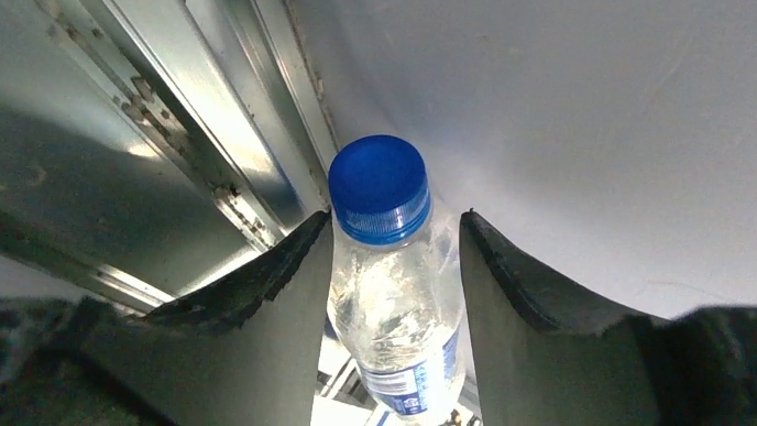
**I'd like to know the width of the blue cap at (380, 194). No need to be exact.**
Best guess: 3 cm.

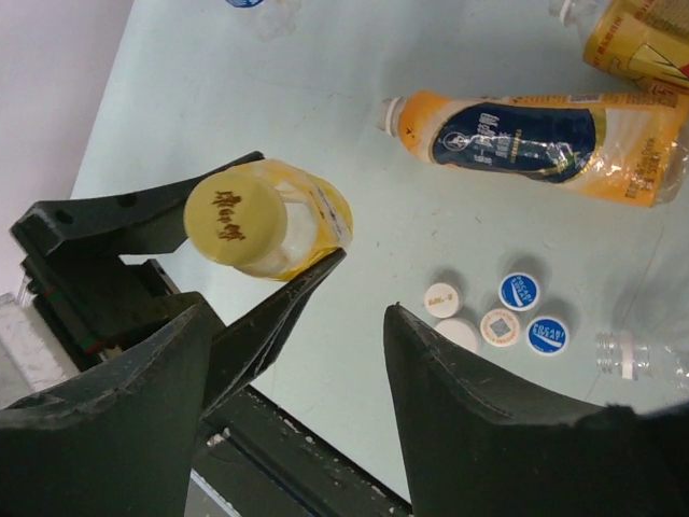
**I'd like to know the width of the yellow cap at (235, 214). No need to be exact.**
Best guess: 3 cm.

